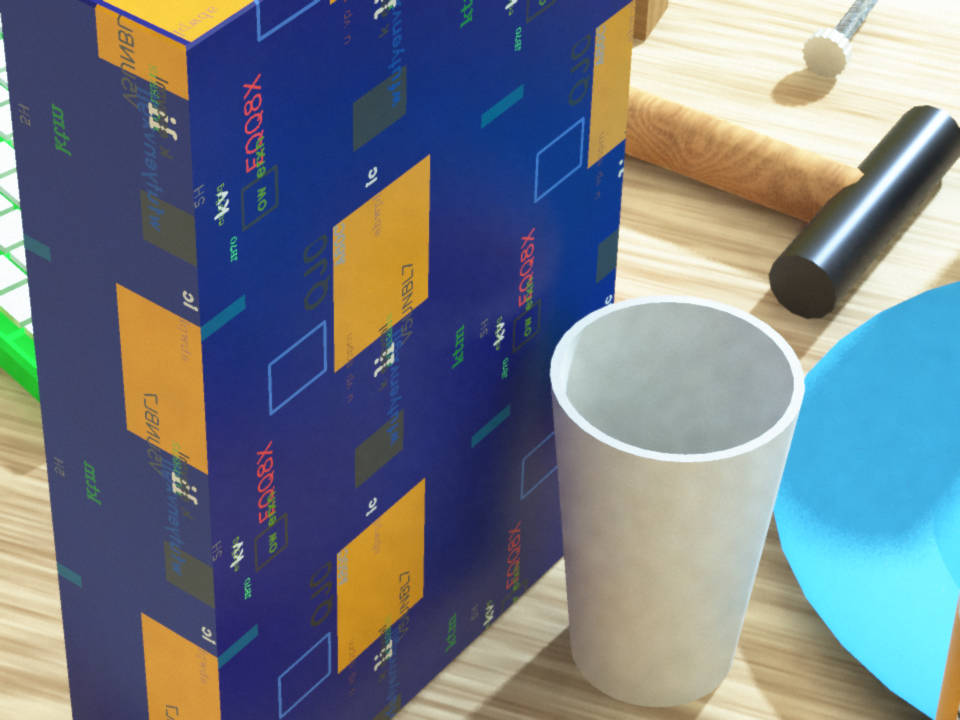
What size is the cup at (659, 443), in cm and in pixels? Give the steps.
Actual size ≈ 12.6 cm
Endpoints: (595, 686), (698, 298)
Size in the image = √((698 - 595)² + (686 - 298)²) = 401 px
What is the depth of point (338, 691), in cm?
82.7
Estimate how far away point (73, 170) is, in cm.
68.3
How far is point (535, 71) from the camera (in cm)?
76.8
